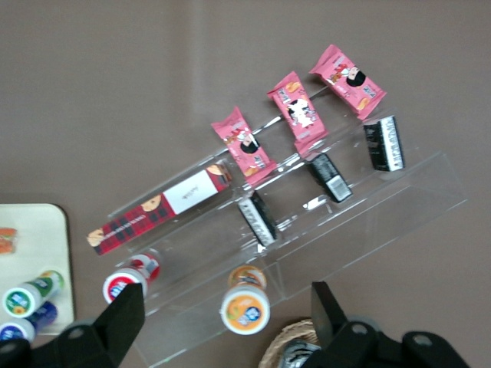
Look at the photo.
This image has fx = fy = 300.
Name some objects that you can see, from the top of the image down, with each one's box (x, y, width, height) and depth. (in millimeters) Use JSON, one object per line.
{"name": "pink snack packet", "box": [310, 44, 76, 76], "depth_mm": 467}
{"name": "pink snack packet", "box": [267, 71, 61, 84], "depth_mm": 474}
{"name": "clear acrylic display stand", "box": [109, 87, 357, 280], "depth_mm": 568}
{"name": "pink snack packet", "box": [211, 107, 66, 79], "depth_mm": 487}
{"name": "black small box", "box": [364, 116, 41, 56], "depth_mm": 401}
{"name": "black small box", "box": [307, 153, 45, 50], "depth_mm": 408}
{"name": "black small box", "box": [238, 192, 40, 55], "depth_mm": 417}
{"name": "white tray", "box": [0, 204, 74, 131], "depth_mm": 581}
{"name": "orange snack packet", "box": [0, 228, 17, 26], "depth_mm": 566}
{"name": "white bottle red lid", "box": [103, 249, 57, 55], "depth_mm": 436}
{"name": "white bottle green lid", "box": [103, 268, 45, 36], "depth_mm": 404}
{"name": "white bottle orange lid", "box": [220, 284, 50, 51], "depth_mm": 338}
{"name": "white bottle green lid", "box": [2, 284, 41, 34], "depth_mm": 505}
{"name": "wicker basket", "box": [259, 319, 60, 49], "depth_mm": 532}
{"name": "white bottle green lid", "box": [0, 319, 36, 23], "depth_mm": 511}

